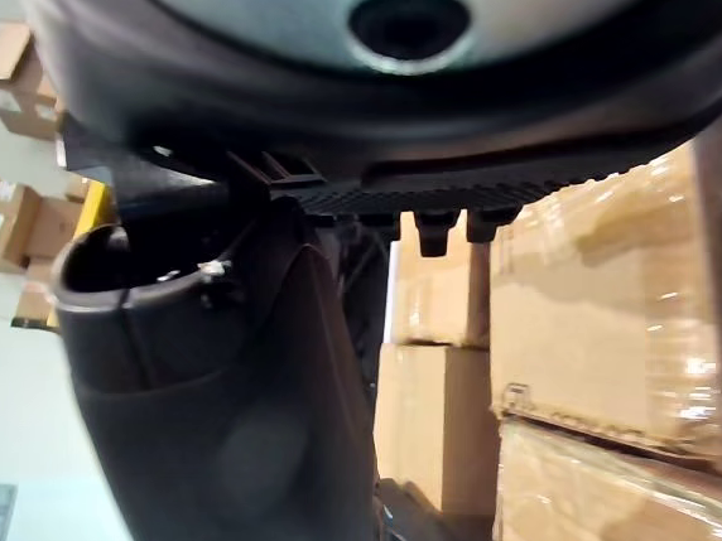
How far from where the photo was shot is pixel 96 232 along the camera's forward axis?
6.4 centimetres

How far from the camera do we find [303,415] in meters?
0.063

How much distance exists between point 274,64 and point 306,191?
2.7 centimetres

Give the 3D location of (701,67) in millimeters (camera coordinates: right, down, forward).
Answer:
(44, -26, 48)

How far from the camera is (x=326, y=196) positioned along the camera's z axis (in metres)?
0.075

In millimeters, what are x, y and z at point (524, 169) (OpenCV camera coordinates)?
(27, -17, 63)

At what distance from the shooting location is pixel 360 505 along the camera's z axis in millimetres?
80

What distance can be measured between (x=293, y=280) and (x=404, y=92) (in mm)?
33

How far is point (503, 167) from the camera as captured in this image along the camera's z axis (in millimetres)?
62

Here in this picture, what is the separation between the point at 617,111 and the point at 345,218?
0.195ft

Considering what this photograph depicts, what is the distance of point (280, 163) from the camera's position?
0.061 m

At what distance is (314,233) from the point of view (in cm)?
7.7

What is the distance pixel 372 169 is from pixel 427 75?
0.054 feet

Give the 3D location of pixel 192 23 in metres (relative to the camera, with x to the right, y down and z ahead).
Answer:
(-0.019, -0.028, 0.044)

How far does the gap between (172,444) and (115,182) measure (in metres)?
0.039

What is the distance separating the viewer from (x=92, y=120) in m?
0.055

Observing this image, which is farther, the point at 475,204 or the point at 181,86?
the point at 475,204

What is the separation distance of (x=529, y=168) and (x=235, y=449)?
2.49 inches

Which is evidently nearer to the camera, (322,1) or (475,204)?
(322,1)

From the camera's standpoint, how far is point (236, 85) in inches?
1.88

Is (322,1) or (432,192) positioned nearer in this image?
(322,1)
